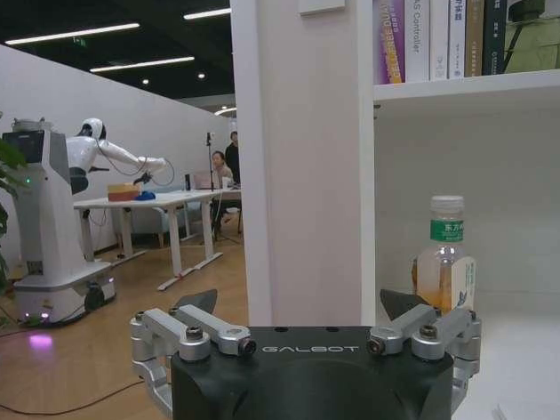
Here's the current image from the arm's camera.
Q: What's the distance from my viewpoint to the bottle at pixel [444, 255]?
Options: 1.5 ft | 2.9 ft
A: 1.5 ft
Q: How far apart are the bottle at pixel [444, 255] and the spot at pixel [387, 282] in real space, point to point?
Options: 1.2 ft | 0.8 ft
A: 0.8 ft
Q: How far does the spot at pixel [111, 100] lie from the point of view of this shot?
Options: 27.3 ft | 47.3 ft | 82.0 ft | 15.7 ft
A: 15.7 ft
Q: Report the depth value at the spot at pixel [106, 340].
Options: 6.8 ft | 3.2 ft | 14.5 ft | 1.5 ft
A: 6.8 ft
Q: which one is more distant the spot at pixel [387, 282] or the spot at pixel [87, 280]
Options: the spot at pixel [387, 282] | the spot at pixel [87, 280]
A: the spot at pixel [87, 280]
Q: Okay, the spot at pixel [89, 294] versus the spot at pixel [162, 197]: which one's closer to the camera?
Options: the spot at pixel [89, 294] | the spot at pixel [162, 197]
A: the spot at pixel [89, 294]
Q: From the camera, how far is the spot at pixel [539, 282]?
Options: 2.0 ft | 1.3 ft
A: 2.0 ft
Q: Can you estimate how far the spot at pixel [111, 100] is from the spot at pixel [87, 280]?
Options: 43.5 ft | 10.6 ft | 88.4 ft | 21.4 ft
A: 10.6 ft
